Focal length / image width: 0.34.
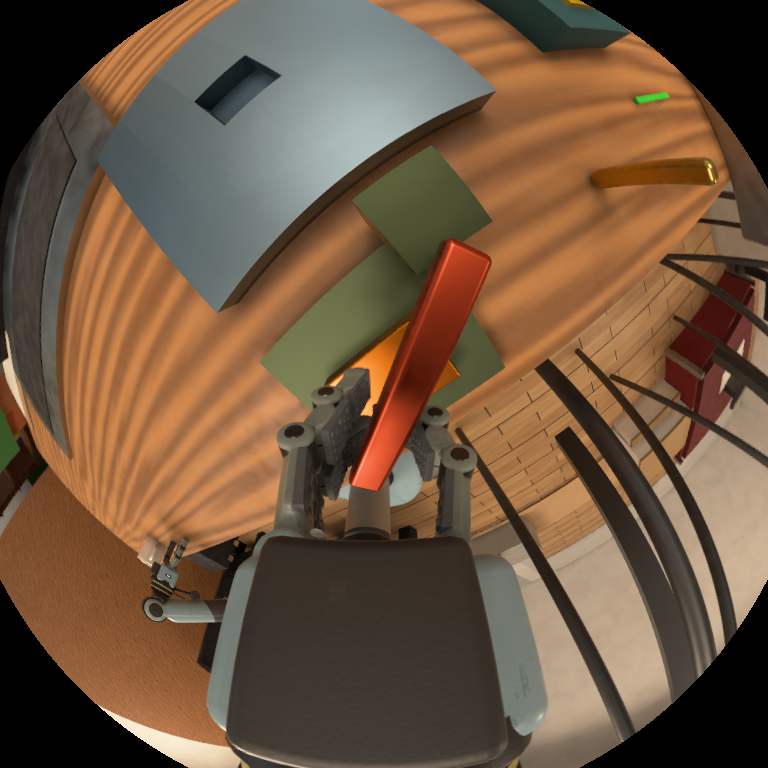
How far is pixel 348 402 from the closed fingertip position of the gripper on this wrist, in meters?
0.04

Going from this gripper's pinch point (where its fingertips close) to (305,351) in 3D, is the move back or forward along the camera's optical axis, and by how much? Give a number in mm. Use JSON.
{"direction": "forward", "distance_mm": 56}

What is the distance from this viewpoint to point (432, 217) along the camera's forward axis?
0.279 ft

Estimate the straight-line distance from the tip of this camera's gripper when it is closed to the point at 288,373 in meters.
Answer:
0.10

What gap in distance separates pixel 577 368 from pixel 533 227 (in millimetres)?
1271

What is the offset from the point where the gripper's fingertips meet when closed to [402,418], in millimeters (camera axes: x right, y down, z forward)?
(12, 0, -42)

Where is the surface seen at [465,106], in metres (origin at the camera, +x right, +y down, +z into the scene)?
(0.055, -0.186, 0.095)

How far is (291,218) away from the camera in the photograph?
0.433ft

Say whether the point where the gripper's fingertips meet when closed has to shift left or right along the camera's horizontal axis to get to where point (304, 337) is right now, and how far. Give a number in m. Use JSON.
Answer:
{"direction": "left", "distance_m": 0.058}

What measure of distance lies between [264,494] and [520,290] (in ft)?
1.27

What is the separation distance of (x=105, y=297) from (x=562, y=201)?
0.49 m

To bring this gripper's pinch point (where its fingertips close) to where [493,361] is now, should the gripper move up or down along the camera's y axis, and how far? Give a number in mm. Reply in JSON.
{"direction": "up", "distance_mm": 33}

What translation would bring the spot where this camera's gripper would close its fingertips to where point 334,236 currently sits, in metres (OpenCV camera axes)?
(-0.032, -0.123, 0.023)

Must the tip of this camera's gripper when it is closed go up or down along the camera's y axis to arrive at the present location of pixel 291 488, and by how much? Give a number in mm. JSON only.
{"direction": "down", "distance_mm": 17}

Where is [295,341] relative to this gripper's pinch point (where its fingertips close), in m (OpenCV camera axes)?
(-0.066, -0.047, 0.052)

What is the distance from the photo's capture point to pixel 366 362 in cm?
18.6

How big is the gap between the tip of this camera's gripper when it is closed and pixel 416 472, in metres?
0.96

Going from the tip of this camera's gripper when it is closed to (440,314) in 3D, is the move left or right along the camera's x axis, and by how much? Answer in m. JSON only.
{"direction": "right", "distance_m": 0.023}

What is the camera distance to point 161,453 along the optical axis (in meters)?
0.29

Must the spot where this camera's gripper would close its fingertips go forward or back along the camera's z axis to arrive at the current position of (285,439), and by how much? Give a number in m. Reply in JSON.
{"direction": "back", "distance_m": 0.058}
